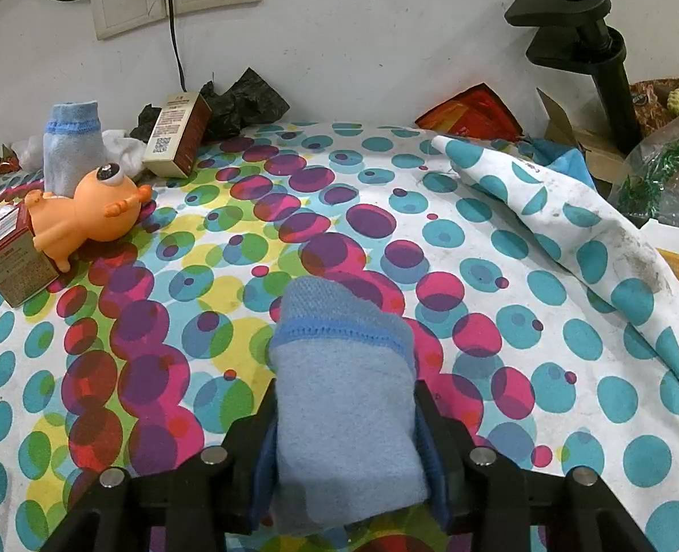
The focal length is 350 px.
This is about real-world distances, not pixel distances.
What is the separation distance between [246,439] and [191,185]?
201 mm

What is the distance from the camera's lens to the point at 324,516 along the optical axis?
70 mm

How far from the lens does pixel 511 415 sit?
118 mm

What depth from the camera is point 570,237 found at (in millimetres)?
152

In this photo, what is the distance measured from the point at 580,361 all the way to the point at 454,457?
105 millimetres

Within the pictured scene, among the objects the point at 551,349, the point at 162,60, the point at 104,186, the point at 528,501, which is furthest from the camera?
the point at 162,60

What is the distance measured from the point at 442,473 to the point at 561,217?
14.5cm

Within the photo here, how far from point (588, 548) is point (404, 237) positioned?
0.543 feet

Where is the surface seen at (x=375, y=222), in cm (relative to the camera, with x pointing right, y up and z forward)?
(2.0, 3.0, 19.6)

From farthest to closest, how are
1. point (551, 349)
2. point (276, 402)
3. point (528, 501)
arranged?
point (551, 349), point (276, 402), point (528, 501)

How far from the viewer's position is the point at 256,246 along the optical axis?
7.19 inches

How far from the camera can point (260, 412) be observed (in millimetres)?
90

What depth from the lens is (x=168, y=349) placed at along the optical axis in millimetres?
140

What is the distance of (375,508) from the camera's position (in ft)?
0.231

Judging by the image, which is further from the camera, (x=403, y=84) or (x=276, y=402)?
(x=403, y=84)

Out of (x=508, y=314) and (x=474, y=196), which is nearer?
(x=508, y=314)

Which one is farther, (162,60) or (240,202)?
(162,60)

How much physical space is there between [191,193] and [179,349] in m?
0.125

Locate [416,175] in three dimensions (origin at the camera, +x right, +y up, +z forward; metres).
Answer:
(0.053, 0.069, 0.230)

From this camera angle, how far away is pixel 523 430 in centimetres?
11.3

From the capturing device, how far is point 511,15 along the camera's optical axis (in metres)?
0.174

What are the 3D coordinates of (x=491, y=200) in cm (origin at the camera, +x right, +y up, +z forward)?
(10.0, 5.1, 21.4)

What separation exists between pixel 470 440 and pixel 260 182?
0.656ft
